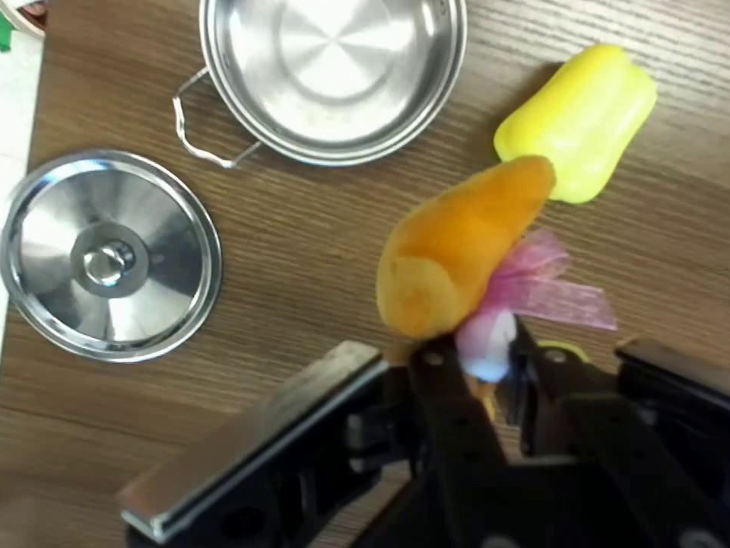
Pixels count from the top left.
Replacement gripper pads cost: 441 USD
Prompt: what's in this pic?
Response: A wrist-camera view of a black gripper holding a soft orange item with a pink ribbon above a wood-grain surface, with a yellow toy pepper, a metal pot and its lid nearby.

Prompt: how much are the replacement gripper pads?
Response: The replacement gripper pads cost 441 USD.

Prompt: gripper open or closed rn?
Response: The gripper looks closed on the soft item with the pink ribbon.

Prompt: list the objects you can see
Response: A steel pot, a round metal lid, a yellow toy pepper, and an orange plush item with a pink ribbon by the black gripper, all over a wood-grain surface.

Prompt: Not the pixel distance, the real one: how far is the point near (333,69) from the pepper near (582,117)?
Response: 108 millimetres

